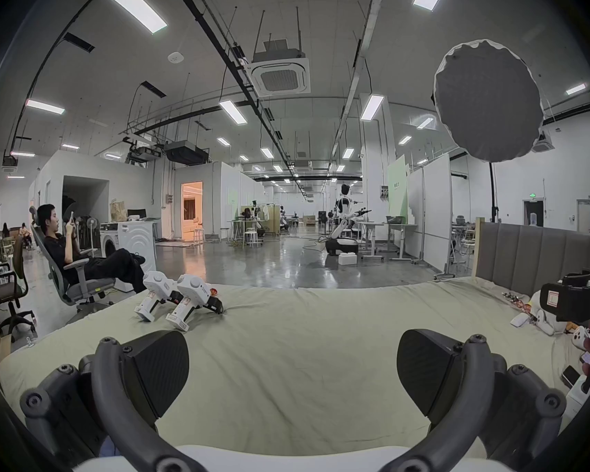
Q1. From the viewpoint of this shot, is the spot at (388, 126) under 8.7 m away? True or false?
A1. true

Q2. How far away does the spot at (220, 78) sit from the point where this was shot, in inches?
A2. approximately 149.3 in

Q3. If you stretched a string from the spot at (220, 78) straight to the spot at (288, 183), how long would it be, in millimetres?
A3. approximately 4508 mm

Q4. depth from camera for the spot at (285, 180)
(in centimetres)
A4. approximately 735.5 cm

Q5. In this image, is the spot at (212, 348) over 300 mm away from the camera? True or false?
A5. true

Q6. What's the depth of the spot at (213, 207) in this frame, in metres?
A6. approximately 6.581 m

